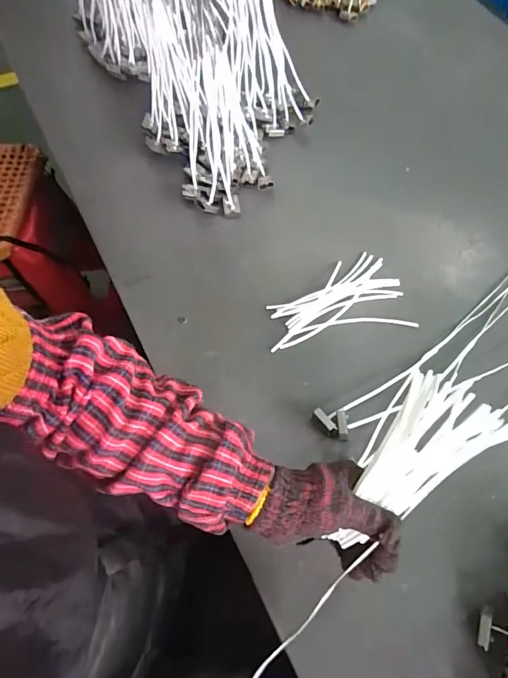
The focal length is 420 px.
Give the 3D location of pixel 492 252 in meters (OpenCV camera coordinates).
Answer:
(0.392, -0.137, 0.639)

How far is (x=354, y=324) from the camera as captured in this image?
1.960ft

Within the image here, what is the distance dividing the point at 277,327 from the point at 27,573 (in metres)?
0.445

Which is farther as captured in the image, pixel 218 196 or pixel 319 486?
pixel 218 196

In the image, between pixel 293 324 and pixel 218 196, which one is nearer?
pixel 293 324

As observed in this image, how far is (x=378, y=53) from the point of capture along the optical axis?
1.034 metres

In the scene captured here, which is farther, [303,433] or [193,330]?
[193,330]

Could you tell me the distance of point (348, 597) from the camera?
0.444 metres

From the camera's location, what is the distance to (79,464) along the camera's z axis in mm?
347

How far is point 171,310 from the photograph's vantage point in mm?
635

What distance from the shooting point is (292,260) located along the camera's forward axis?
0.667m

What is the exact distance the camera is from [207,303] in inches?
24.99

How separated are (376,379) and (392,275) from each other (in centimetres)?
18.3

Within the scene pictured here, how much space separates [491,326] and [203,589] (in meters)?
0.622

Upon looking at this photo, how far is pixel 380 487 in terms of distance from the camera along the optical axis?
0.364 meters

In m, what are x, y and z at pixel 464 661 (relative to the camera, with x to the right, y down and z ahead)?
(0.221, 0.339, 0.392)

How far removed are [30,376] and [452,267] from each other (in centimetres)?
59.1

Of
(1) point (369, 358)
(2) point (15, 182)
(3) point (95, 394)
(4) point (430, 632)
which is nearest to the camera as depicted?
(3) point (95, 394)

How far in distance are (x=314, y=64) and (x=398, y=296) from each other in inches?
31.35

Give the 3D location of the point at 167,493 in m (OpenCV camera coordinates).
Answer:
(-0.068, 0.132, 0.356)

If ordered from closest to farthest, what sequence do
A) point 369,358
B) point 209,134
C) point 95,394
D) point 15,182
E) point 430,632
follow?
1. point 95,394
2. point 430,632
3. point 369,358
4. point 209,134
5. point 15,182

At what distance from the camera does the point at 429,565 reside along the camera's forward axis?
0.449 meters

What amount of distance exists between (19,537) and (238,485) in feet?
0.561
